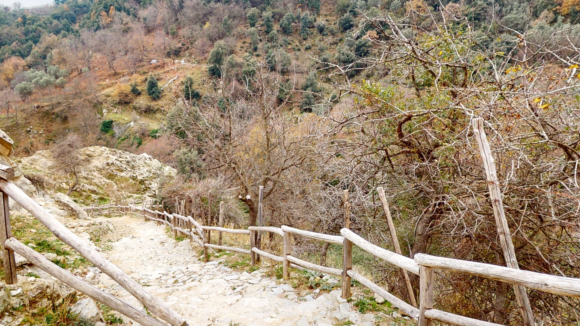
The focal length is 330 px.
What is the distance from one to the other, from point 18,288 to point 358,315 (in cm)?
383

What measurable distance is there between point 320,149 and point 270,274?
8.50 ft

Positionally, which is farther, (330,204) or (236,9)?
(236,9)

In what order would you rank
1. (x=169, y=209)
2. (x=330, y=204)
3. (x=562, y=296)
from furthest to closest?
(x=169, y=209) → (x=330, y=204) → (x=562, y=296)

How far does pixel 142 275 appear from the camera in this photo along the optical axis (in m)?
6.91

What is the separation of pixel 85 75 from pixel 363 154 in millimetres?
42782

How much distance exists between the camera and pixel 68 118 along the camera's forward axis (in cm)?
2978

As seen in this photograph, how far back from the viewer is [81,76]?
122ft

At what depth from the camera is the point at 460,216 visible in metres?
4.28

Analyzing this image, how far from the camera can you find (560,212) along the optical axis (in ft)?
15.3

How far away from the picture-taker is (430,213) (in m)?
5.50

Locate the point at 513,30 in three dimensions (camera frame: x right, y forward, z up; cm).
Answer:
(257, 474, 161)

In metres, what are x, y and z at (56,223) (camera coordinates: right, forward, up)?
(-1.96, 2.37, -0.51)

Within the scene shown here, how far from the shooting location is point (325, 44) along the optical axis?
3829cm

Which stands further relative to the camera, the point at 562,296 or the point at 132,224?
the point at 132,224

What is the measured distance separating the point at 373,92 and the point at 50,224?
484cm

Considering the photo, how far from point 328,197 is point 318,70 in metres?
3.75

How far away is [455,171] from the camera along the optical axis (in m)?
5.21

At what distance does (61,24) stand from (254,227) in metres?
66.7

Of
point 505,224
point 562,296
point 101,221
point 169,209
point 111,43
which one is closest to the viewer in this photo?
point 505,224

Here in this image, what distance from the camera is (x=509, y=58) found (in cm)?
492

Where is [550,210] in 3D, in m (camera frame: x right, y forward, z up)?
(2.80, 4.51, -0.54)

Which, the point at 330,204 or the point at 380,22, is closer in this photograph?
the point at 380,22
